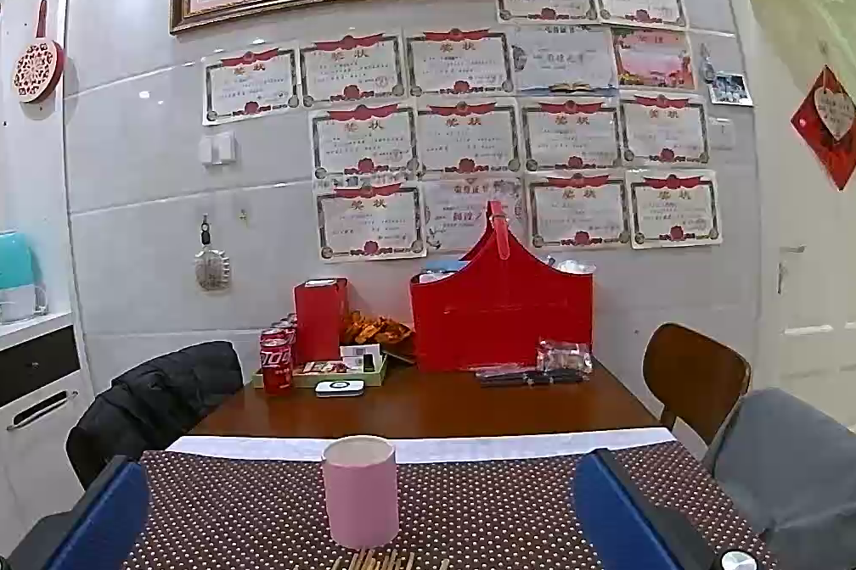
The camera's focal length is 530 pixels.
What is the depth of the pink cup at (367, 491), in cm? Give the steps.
True size ≈ 7.8 cm
Opposite edges: (325, 496), (397, 489)
Size in the image = √((397 − 325)² + (496 − 489)²) = 72 px
Distance = focal length × true size / size in the image = 530 × 7.8 / 72 = 57.4 cm
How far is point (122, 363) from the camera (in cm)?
154.0
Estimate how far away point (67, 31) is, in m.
1.374
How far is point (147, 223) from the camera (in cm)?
144.4
